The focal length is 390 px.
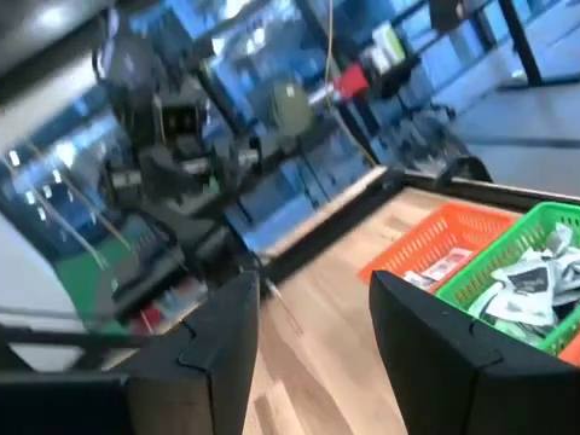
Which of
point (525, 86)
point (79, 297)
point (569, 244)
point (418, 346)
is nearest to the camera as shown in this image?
point (418, 346)

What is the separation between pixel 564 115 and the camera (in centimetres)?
235.0

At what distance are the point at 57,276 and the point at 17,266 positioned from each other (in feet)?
1.132

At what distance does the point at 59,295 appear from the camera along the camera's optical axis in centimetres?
320.3

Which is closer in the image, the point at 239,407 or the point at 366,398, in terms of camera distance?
the point at 239,407

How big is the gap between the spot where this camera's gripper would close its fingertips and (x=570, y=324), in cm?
25.2

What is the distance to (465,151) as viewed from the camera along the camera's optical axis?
2.234m

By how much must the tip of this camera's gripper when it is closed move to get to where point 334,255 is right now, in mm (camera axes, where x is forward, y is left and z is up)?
(569, -67, -47)

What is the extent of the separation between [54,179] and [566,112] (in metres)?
3.691

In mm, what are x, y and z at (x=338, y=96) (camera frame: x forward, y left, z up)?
(2803, -350, 871)

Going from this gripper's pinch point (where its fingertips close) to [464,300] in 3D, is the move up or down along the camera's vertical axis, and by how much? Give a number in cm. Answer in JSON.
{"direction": "down", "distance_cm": 6.1}

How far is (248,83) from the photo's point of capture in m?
3.300

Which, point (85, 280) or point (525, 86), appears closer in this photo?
point (525, 86)

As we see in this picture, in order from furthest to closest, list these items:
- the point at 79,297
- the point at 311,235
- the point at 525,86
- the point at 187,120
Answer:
1. the point at 79,297
2. the point at 525,86
3. the point at 311,235
4. the point at 187,120

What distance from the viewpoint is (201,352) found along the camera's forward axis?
2.45 inches

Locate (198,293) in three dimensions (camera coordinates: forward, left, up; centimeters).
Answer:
(91.0, 21.3, -17.6)

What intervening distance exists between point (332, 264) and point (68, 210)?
320.8 centimetres

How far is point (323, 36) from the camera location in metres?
3.316

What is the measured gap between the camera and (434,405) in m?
0.071

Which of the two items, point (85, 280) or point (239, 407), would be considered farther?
point (85, 280)

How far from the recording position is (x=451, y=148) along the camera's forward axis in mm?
2188

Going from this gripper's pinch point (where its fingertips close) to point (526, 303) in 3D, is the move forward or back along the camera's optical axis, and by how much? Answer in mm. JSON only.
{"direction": "forward", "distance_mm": 206}

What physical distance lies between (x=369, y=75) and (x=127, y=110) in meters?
2.326

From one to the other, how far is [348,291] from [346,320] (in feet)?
0.200

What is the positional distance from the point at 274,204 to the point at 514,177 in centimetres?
189.2

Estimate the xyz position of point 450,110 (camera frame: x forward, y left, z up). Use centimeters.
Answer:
(332.3, -135.8, 90.8)

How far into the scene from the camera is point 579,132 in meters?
2.119
